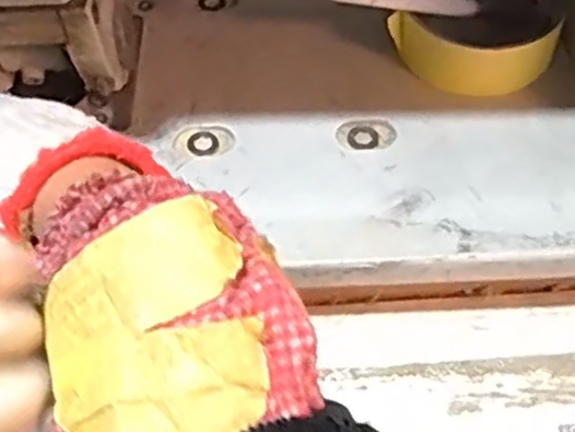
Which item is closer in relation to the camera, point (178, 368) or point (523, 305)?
point (178, 368)

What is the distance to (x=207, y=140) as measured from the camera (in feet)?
1.197

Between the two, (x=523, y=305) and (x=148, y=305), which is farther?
(x=523, y=305)

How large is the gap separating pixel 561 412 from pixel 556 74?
16.6 cm

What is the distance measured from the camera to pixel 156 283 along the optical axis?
0.200m

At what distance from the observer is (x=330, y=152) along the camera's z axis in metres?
0.357

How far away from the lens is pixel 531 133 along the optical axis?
0.359 m

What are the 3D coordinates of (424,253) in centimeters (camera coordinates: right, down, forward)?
(5.7, 1.6, 32.3)

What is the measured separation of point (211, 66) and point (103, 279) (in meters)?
0.203

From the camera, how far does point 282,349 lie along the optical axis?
0.199 m

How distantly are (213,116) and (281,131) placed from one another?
0.111ft

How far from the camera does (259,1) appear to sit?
16.34 inches

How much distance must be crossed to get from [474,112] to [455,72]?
21mm

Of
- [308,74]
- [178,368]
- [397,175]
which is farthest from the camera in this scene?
[308,74]

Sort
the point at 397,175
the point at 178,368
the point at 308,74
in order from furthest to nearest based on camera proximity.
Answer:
the point at 308,74 > the point at 397,175 > the point at 178,368

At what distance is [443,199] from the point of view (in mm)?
338

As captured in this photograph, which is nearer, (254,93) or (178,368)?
(178,368)

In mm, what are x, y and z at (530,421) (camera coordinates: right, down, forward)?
(106, 89, 336)

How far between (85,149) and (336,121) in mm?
152

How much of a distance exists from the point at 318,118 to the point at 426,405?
0.140 m

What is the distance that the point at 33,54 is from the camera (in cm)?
35.4

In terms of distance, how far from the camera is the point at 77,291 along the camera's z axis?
8.18 inches

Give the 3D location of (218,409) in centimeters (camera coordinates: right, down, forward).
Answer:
(-1.7, 4.7, 19.0)
